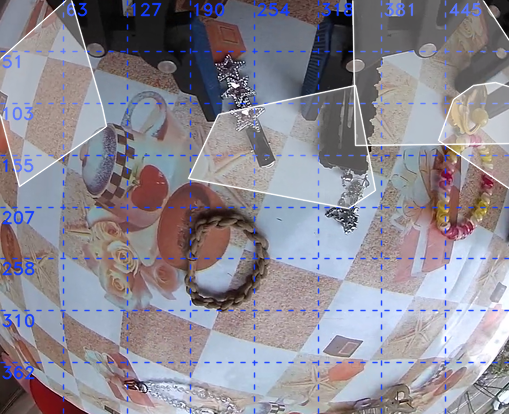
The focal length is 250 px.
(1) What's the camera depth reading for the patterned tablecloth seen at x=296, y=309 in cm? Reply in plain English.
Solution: From where the picture was taken, the patterned tablecloth seen at x=296, y=309 is about 14.9cm away.
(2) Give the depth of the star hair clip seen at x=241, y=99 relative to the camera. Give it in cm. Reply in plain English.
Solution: Relative to the camera, the star hair clip seen at x=241, y=99 sits at a depth of 11.9cm.
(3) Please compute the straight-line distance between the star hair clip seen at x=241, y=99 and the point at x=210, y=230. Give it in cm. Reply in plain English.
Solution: From the star hair clip seen at x=241, y=99 to the point at x=210, y=230 it is 7.2cm.
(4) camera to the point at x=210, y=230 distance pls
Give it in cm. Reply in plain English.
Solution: The distance between the camera and the point at x=210, y=230 comes out to 13.7cm.
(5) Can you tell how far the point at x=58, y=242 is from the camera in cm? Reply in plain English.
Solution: The depth at the point at x=58, y=242 is 14.5cm.
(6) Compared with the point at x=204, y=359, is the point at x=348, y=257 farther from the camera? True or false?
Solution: False
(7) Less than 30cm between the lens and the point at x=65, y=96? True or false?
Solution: True
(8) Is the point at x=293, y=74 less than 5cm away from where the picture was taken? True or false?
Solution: False
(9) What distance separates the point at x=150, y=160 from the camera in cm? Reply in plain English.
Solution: From where the picture was taken, the point at x=150, y=160 is about 13.0cm away.
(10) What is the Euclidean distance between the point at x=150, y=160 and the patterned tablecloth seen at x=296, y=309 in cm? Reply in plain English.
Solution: Straight-line distance, the point at x=150, y=160 to the patterned tablecloth seen at x=296, y=309: 12.6cm.
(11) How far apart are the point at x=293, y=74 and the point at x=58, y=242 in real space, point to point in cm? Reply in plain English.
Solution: The distance from the point at x=293, y=74 to the point at x=58, y=242 is 20.0cm.
